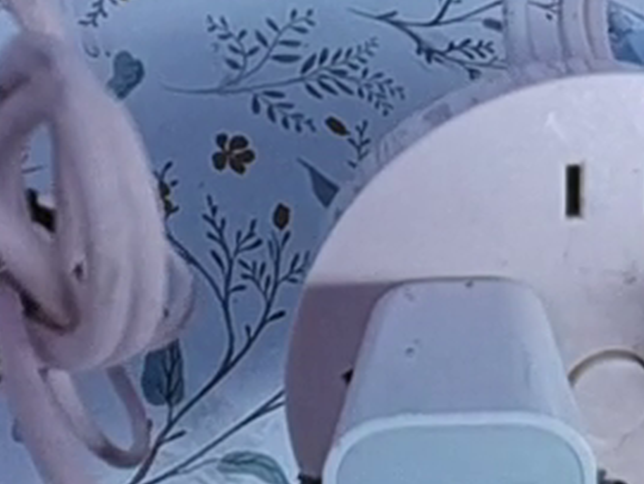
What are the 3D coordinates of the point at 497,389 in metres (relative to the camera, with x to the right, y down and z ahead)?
(0.017, 0.015, 0.080)

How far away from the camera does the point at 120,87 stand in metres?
0.289

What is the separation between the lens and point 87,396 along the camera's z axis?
24.5 cm

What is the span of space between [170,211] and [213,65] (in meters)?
0.065

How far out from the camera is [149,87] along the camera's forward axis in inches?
11.54

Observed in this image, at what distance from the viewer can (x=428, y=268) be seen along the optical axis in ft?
0.383

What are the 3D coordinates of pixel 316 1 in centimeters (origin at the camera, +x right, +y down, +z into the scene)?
(-0.4, -10.4, 34.4)

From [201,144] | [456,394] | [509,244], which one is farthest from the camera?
[201,144]

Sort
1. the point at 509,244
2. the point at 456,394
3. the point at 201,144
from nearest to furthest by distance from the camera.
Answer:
1. the point at 456,394
2. the point at 509,244
3. the point at 201,144

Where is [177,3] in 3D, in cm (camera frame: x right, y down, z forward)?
(-5.9, -9.3, 31.2)

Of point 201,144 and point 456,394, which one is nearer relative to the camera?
point 456,394

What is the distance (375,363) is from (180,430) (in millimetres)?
178

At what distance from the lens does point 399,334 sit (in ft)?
0.318

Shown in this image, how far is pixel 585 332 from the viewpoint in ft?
0.383

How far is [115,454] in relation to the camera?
0.771ft

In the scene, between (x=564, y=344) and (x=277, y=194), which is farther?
(x=277, y=194)

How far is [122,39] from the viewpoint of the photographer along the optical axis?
0.970 ft

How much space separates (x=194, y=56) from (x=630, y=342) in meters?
0.230

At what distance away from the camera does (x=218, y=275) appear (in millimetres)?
279

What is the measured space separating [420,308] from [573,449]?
36 millimetres

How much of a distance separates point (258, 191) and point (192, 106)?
0.041m

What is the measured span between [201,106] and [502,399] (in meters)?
0.241
